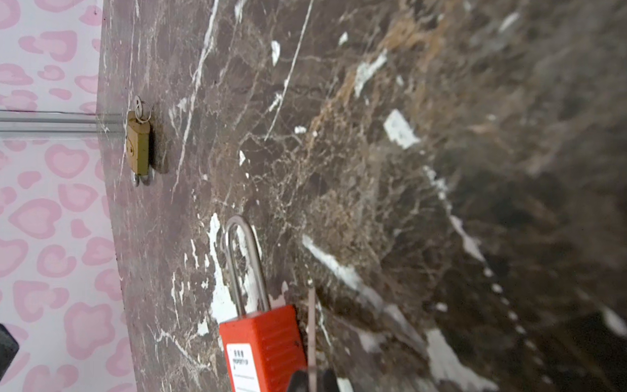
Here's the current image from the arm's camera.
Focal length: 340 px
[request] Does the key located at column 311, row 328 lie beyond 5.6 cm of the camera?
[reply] Yes
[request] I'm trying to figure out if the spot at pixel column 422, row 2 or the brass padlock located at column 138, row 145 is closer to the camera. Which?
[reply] The spot at pixel column 422, row 2
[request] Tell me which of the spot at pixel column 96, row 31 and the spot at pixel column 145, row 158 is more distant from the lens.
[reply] The spot at pixel column 96, row 31
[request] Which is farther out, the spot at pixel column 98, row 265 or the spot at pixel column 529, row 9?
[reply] The spot at pixel column 98, row 265
